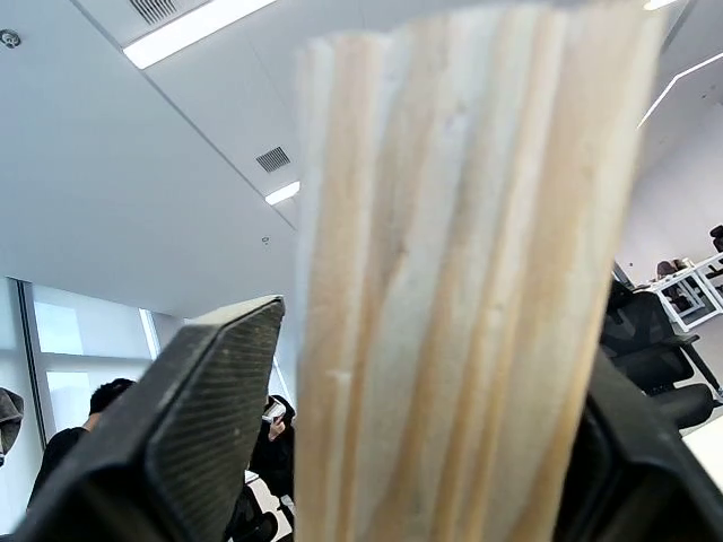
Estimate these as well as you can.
- distance camera the spot at 196,401
Reply in plain English.
- 6.2 centimetres from the camera.
- What's the z-distance of the spot at 343,369 from the camera? Reply in plain English.
- The depth is 6.6 centimetres.
- How far apart are the spot at 343,369 and the spot at 334,481 in real space, point to point? Reply in plain English.
- approx 2.2 centimetres
- depth of the spot at 385,346
Reply in plain English.
- Approximately 6.4 centimetres.
